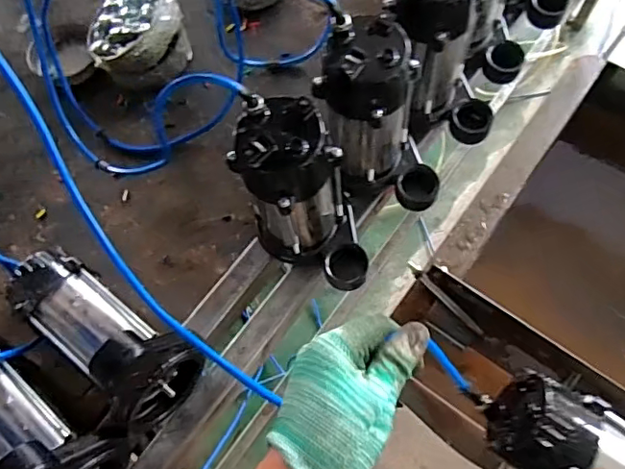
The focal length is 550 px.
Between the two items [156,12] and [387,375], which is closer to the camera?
[387,375]

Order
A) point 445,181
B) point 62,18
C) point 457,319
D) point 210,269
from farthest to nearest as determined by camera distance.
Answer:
1. point 445,181
2. point 62,18
3. point 210,269
4. point 457,319

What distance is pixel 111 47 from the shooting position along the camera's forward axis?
2.566 feet

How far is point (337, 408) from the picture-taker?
1.107ft

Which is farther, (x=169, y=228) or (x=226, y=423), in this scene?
(x=169, y=228)

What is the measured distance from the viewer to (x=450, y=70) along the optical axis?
2.255ft

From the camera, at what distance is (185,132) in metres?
0.806

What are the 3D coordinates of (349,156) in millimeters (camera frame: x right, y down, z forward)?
(47, -98, 686)

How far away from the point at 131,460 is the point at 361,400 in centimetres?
39.5

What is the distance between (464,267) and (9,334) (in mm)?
606

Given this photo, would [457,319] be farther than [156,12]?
No

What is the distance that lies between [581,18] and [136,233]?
1527 millimetres

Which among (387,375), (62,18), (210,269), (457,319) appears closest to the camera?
(387,375)

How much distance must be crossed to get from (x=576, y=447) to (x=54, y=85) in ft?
2.453

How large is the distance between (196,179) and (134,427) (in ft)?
1.093

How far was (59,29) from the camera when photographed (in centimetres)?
89.8

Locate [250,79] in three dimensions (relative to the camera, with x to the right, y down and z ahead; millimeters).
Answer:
(-93, -233, 825)

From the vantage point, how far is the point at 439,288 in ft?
2.113

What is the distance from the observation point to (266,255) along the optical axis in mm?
709

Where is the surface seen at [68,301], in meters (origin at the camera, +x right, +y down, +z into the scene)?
(-0.280, 0.077, 0.639)

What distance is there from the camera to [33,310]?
2.047ft

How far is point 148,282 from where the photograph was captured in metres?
0.716

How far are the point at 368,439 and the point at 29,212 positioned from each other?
634mm
